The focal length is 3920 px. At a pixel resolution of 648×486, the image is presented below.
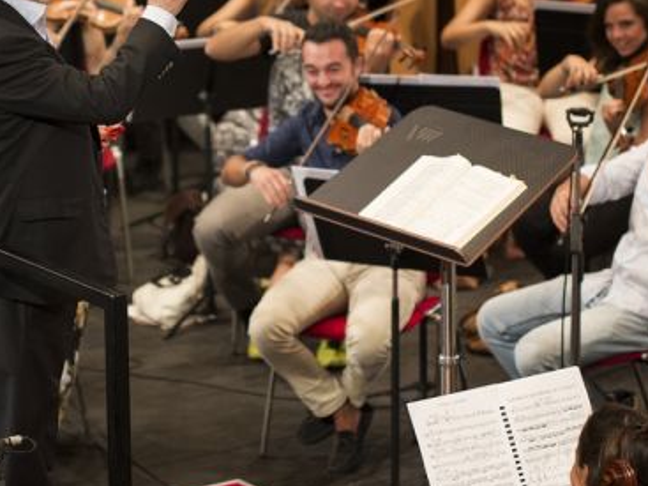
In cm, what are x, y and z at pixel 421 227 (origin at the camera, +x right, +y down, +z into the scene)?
(19, -3, 786)

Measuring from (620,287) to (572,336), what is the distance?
81 cm

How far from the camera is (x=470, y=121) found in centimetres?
845

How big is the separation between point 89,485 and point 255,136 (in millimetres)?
3449

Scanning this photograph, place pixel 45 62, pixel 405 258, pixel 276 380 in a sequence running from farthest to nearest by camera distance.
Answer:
pixel 276 380 > pixel 405 258 > pixel 45 62

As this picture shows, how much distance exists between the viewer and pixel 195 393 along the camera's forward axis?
39.0ft

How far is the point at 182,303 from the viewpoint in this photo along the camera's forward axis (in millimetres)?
13041

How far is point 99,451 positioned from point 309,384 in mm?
703

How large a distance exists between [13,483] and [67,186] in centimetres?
58

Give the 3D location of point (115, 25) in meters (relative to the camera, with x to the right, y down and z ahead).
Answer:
(-0.75, -0.78, 14.14)

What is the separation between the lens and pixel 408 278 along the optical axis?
10.5 meters

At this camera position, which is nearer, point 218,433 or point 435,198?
point 435,198

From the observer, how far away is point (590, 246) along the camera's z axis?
11264mm

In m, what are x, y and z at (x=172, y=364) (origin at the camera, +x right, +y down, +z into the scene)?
(-0.48, 0.39, 12.41)

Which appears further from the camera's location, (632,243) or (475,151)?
(632,243)

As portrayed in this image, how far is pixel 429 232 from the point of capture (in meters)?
7.81

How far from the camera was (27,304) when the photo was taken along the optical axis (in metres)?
7.52

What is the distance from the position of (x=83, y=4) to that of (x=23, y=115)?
5381 millimetres

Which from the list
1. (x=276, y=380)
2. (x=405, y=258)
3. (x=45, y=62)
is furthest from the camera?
(x=276, y=380)

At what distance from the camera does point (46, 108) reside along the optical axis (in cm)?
738

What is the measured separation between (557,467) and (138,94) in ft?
3.52

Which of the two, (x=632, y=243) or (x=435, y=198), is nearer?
(x=435, y=198)

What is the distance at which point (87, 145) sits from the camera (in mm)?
7686
